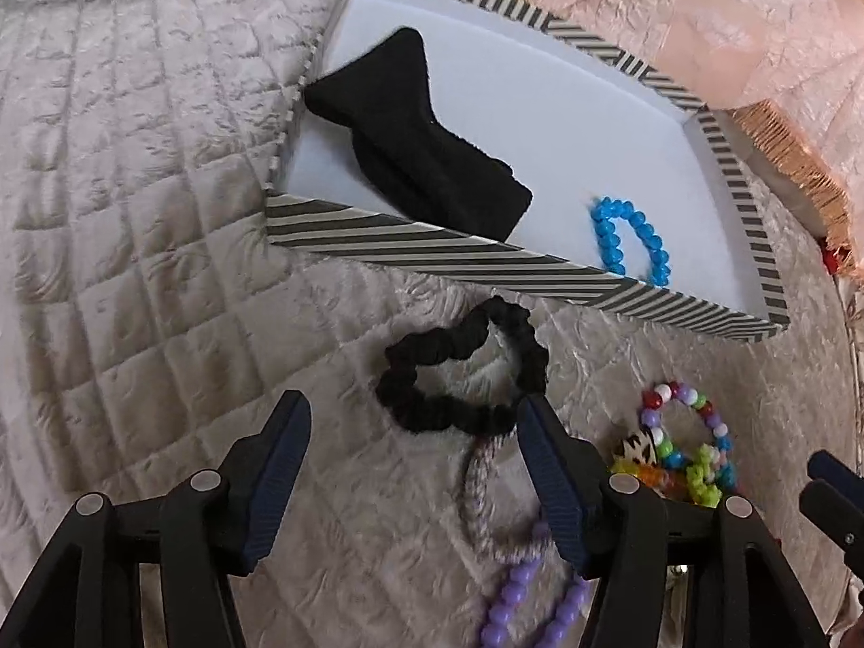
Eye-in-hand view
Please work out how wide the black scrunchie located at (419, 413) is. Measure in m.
0.044 m
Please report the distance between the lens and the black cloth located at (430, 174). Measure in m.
0.152 m
